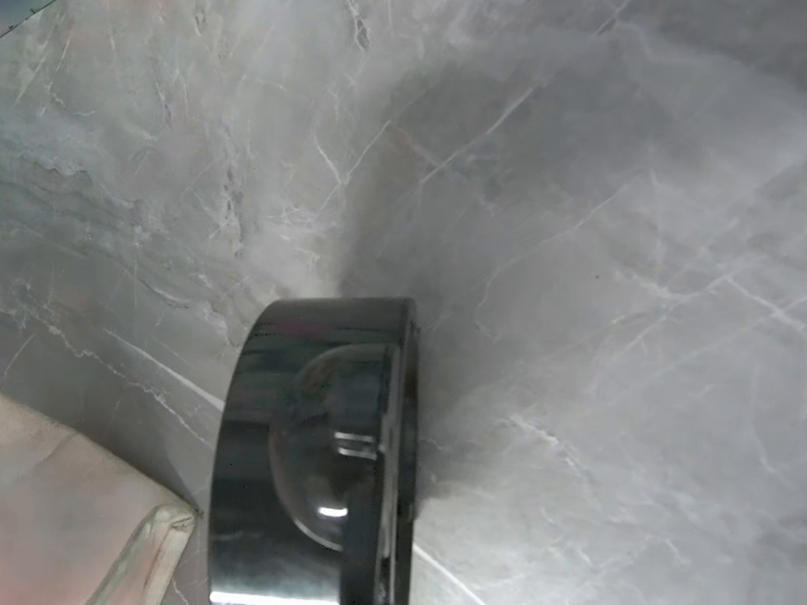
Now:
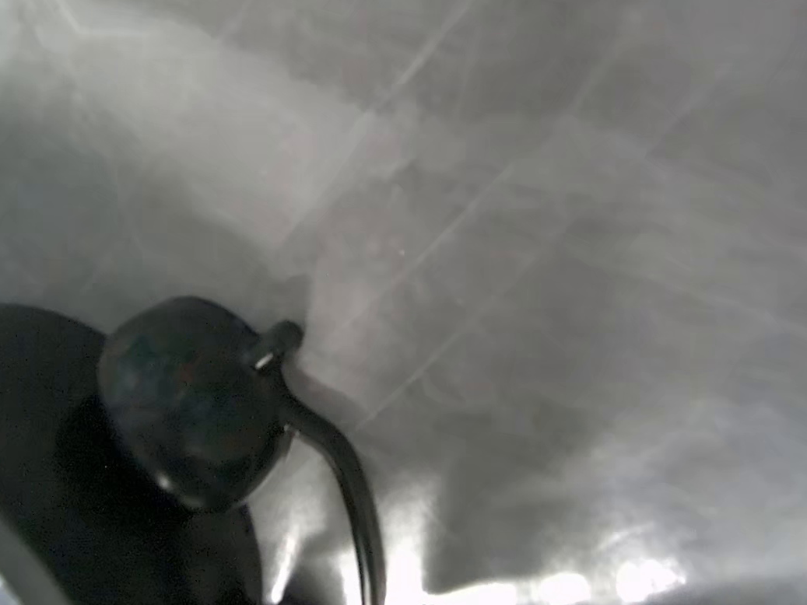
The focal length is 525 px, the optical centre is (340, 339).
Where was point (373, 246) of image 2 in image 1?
out of view
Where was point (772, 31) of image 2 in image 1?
out of view
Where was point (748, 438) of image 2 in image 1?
out of view
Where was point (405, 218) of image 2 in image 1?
out of view
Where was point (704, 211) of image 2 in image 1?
out of view
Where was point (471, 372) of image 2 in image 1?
out of view
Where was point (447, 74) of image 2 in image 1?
out of view
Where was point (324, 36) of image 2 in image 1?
out of view
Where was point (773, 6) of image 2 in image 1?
out of view
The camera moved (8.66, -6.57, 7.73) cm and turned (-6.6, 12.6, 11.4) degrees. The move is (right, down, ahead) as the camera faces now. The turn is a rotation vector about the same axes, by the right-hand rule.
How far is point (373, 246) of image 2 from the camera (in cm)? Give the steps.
Same point in image 1: out of view, so can't triangulate
Estimated depth ≈ 8.8 cm
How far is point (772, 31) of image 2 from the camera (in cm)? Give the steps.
Same point in image 1: out of view, so can't triangulate
Estimated depth ≈ 7.0 cm
